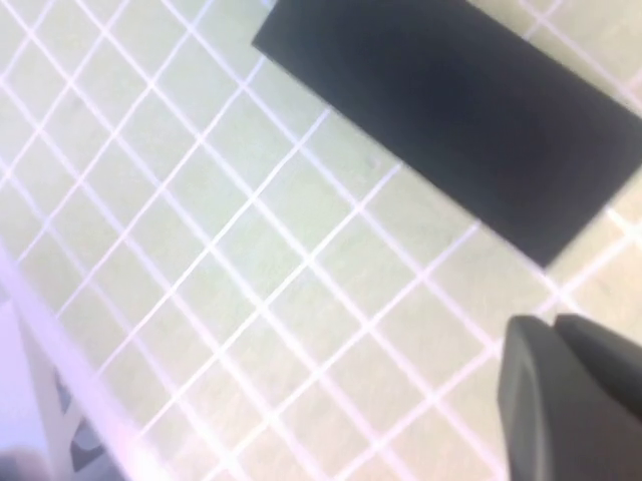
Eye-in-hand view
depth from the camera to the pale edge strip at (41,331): 41.6 cm
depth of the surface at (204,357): 36.6 cm
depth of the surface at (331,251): 32.7 cm
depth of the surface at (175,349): 37.4 cm
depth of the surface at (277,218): 34.3 cm
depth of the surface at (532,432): 10.0 cm
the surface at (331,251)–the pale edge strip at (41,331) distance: 22.1 cm
